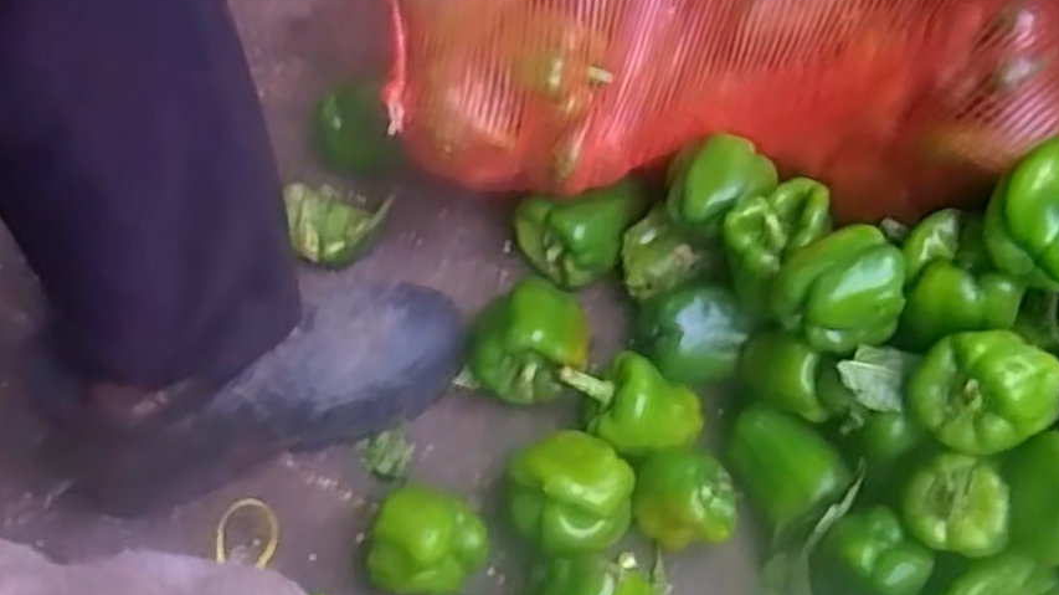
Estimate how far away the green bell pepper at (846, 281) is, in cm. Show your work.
Endpoints: (768, 297), (905, 297)
Actual size ~ 8.6 cm
Apparent size = 905 - 768 = 137 px
Focal length ~ 950 px
Depth = focal length * actual size / apparent size = 950 * 8.6 / 137 = 59.6 cm
